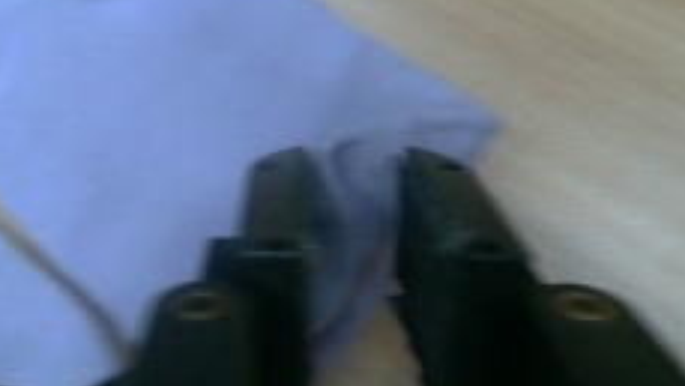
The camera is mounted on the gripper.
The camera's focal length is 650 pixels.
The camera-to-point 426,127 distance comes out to thirteen centimetres.
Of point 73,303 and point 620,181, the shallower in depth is point 73,303.
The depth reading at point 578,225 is fourteen centimetres.
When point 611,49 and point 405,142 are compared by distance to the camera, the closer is point 405,142.
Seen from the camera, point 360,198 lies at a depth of eleven centimetres.
